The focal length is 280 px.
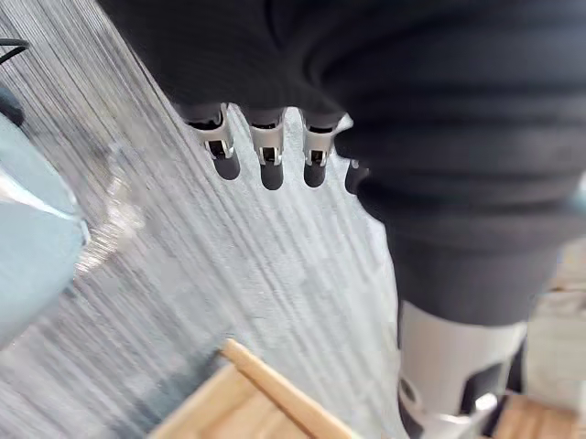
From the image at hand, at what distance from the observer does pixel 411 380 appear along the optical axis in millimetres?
70

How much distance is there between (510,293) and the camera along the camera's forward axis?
48 mm

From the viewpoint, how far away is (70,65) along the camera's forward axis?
1.470ft

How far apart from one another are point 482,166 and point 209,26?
2.21 inches

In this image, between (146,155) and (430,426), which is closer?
(430,426)

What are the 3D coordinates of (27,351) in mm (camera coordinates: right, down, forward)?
(-426, 190, 424)

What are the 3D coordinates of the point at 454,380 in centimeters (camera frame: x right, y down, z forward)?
(3.4, 3.4, 6.2)

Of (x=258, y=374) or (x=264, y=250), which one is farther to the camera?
(x=264, y=250)

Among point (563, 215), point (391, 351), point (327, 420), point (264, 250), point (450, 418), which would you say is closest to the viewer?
point (563, 215)

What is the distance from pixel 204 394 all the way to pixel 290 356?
271 mm

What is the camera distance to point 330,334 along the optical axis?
32.71 inches

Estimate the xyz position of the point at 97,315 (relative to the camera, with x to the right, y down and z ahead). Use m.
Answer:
(-0.354, 0.148, 0.478)

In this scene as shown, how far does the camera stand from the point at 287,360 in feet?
2.416

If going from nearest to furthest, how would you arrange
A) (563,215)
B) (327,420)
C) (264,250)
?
(563,215) < (327,420) < (264,250)

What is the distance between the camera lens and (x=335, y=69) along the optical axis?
5.0 centimetres

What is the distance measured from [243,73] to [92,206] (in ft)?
1.737

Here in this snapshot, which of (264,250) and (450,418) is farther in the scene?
(264,250)

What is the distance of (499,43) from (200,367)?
683 millimetres

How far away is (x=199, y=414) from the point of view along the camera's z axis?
48.7 centimetres

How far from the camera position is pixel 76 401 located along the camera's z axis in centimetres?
46.3

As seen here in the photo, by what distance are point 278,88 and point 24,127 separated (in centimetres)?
55.7

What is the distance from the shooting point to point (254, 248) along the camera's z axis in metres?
0.664

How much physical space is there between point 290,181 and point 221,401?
1.660 feet
